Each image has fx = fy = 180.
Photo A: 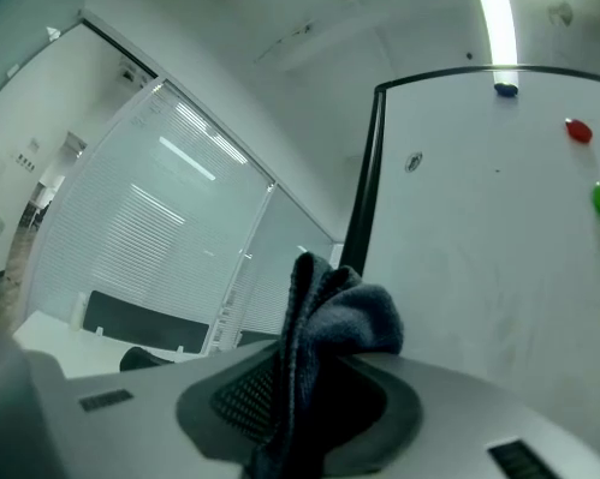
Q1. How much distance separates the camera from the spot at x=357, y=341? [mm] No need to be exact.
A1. Its depth is about 82 mm.

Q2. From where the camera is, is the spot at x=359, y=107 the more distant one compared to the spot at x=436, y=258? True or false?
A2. true

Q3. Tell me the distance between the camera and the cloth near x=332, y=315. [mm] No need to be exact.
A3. 84 mm from the camera.

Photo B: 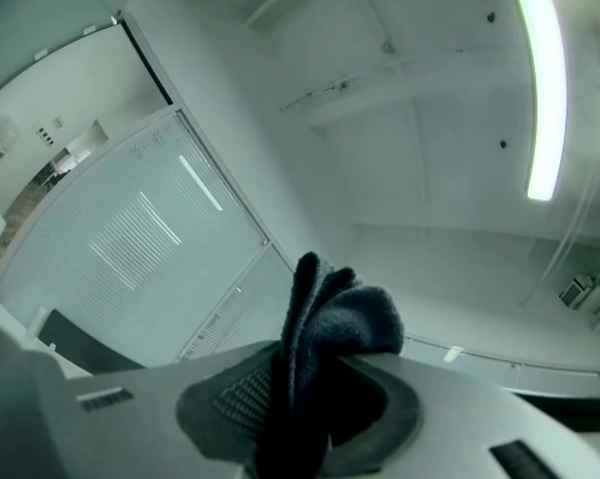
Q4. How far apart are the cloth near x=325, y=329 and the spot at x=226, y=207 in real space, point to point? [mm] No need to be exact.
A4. 1386 mm

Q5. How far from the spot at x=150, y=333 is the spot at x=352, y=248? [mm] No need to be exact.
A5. roughly 2511 mm

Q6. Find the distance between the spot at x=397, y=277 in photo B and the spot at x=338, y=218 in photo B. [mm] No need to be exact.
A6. Close to 1055 mm.

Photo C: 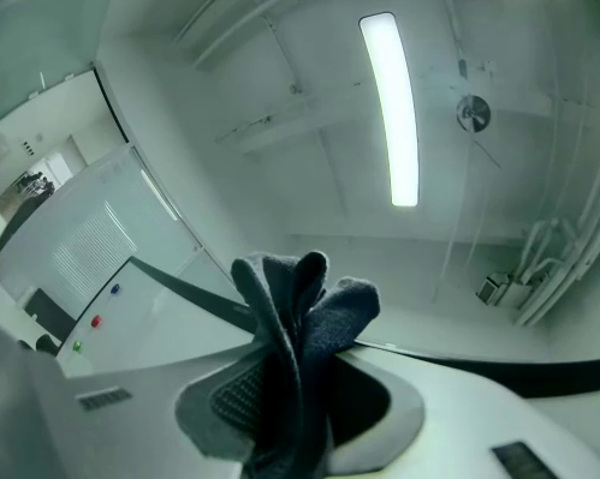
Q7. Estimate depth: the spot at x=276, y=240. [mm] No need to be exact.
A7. Approximately 2922 mm.

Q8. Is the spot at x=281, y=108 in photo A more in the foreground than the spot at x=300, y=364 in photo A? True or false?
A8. false

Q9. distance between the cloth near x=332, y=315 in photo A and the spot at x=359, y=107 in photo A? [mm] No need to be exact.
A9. My estimate is 2586 mm.

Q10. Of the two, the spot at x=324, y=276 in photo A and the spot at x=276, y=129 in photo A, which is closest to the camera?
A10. Closer: the spot at x=324, y=276 in photo A

